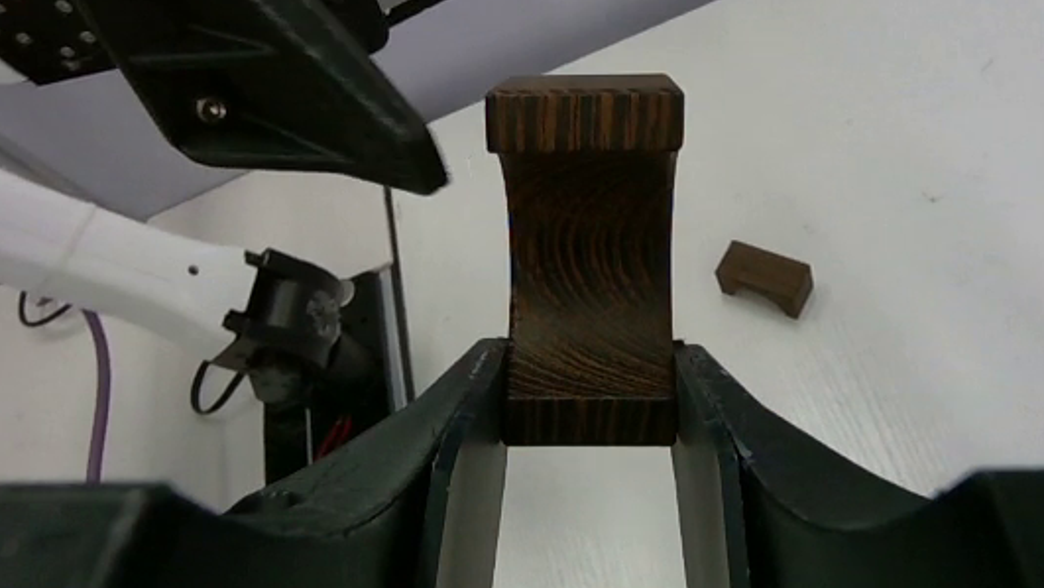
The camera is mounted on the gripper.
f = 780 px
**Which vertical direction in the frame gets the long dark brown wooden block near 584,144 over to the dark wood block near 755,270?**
down

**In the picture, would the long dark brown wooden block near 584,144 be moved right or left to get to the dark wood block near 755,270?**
right

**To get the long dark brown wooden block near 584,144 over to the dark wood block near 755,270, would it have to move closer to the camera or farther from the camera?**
farther

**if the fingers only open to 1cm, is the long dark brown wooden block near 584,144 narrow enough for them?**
No

